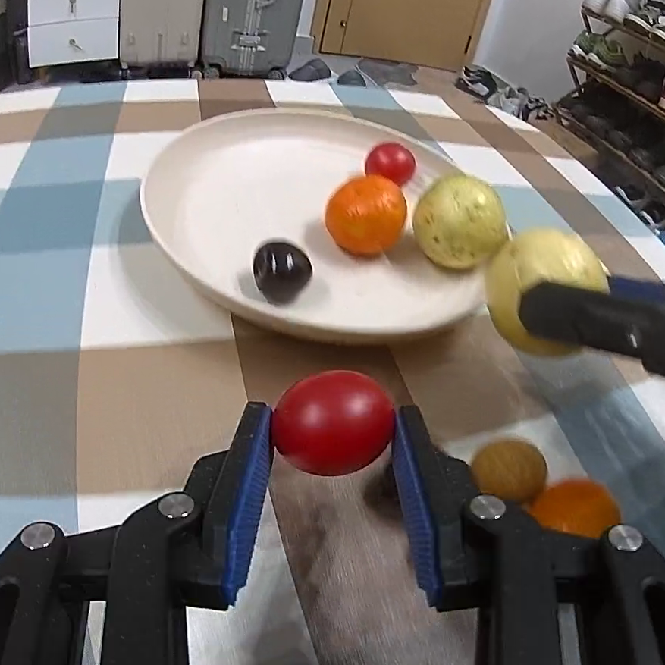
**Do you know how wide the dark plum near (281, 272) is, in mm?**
That'd be about 26 mm.

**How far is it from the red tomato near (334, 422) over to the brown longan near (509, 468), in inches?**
Approximately 2.8 in.

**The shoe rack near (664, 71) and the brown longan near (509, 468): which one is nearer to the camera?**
The brown longan is closer to the camera.

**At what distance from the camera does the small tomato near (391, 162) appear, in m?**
The depth is 0.275 m.

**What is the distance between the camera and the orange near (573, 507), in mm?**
I'd say 120 mm.

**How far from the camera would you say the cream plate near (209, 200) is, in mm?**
The cream plate near (209, 200) sits about 247 mm away.

